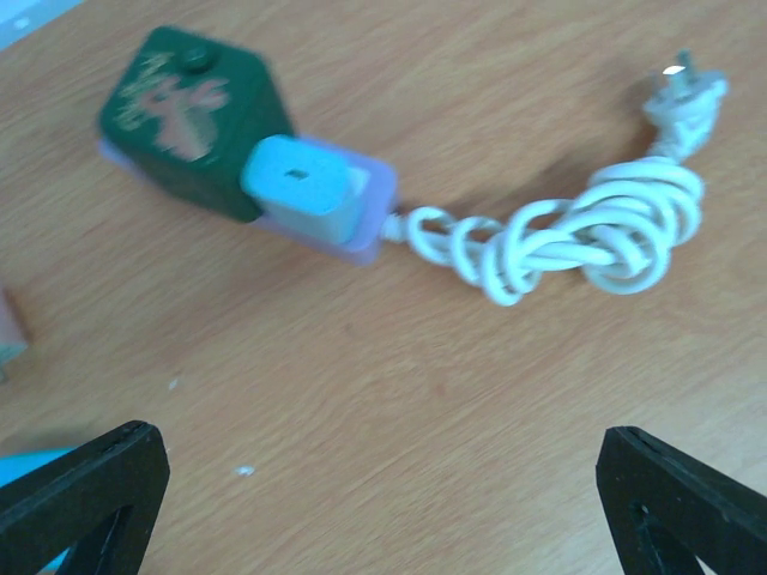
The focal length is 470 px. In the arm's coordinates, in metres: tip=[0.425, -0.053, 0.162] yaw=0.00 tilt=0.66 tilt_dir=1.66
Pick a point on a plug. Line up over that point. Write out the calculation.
Plug: pixel (683, 107)
Spot straight below the gripper: (404, 407)
Gap right in the image ≈ 0.136 m
Gap up in the image ≈ 0.144 m
Image right, in the arm's axes = (cos(yaw), sin(yaw)) = (cos(0.00), sin(0.00)) = (1.000, 0.000)
Image up, in the arm's axes = (-sin(yaw), cos(yaw)) = (0.000, 1.000)
Move = gap right * image right + gap up * image up = 0.136 * (1.000, 0.000) + 0.144 * (0.000, 1.000) = (0.136, 0.144) m
Target = tip + move = (0.425, -0.053) + (0.136, 0.144) = (0.561, 0.091) m
Distance to move = sqrt(0.136^2 + 0.144^2) = 0.198 m
Lined up to begin with (within 0.02 m)? 0.198 >= 0.02, so no
